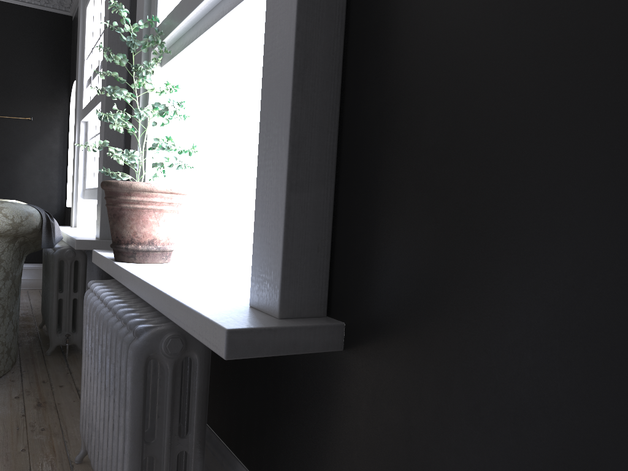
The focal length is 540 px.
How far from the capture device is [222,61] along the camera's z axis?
2899mm

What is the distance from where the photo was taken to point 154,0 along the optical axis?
2586mm

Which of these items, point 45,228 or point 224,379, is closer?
point 224,379

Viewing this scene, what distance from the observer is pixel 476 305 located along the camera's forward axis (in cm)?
93

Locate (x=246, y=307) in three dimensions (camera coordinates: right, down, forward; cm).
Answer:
(-18, 16, 142)

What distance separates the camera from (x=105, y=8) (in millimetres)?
3702

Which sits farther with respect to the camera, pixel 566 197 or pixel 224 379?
pixel 224 379

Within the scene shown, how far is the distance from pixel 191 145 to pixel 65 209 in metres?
5.00

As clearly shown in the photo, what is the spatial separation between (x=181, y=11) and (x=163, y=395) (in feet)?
4.93

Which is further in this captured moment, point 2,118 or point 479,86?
point 2,118

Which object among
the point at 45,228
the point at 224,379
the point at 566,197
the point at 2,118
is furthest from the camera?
the point at 2,118

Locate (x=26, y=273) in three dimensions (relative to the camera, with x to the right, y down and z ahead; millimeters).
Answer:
(-3665, 350, 6935)

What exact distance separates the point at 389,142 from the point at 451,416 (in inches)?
22.1

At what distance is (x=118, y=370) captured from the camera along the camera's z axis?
1698 millimetres

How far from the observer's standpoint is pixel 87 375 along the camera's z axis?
2242 mm

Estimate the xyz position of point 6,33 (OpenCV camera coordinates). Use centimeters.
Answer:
(-375, -260, 664)

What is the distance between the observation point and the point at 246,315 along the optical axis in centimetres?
131

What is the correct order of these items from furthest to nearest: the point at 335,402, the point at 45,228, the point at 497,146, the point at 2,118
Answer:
the point at 2,118 > the point at 45,228 > the point at 335,402 > the point at 497,146

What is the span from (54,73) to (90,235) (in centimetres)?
396

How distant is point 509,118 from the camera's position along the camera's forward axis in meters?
0.88

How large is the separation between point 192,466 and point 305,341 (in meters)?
0.70

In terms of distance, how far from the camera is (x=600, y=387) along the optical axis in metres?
0.74

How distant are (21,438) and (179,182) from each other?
146 centimetres
